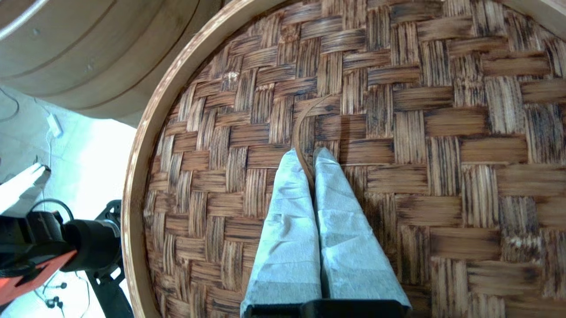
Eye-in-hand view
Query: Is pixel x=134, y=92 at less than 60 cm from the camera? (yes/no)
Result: Yes
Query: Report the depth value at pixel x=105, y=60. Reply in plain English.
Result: Looks like 25.0 cm.
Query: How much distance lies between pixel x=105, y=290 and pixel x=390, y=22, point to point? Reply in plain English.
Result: I'd say 58.2 cm.
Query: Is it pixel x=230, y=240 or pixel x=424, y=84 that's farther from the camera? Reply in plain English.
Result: Pixel x=230, y=240.
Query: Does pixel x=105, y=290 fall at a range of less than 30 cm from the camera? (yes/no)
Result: No
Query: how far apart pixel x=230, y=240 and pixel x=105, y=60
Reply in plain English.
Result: ~20.7 cm
